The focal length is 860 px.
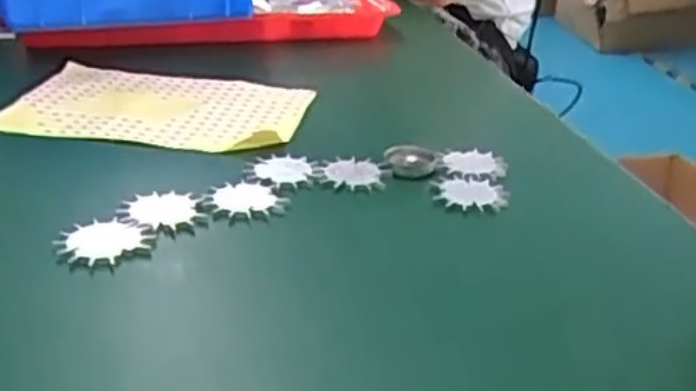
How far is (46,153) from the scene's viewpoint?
1.719ft

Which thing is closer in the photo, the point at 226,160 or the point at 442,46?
the point at 226,160

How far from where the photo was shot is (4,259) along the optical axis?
424mm

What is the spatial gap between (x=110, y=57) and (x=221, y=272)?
26.8cm

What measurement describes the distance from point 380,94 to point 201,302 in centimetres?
33.4

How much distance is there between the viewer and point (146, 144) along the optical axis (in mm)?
532

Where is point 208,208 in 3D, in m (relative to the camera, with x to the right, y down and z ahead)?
(-0.073, 0.007, 0.460)

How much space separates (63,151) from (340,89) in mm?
238

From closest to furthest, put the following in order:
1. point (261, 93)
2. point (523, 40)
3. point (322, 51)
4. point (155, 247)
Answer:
point (155, 247)
point (261, 93)
point (322, 51)
point (523, 40)

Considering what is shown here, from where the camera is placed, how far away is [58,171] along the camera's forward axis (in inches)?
20.07

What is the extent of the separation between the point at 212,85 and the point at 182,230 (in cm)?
20.3

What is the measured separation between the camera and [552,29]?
285.0cm

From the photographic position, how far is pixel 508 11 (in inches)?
45.45

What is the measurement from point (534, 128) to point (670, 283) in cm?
26.1

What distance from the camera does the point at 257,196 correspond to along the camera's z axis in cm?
47.7

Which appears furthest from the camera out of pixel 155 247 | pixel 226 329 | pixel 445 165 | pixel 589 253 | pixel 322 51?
pixel 589 253

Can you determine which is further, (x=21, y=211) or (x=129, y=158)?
(x=129, y=158)

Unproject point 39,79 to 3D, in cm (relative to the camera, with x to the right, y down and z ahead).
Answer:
(-21.7, -8.2, 62.3)

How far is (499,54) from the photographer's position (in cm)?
120.1

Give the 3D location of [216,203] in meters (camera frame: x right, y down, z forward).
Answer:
(-0.070, 0.004, 0.468)

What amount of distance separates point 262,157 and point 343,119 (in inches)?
5.73

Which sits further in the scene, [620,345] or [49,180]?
[620,345]

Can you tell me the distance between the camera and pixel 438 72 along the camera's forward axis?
2.557 feet
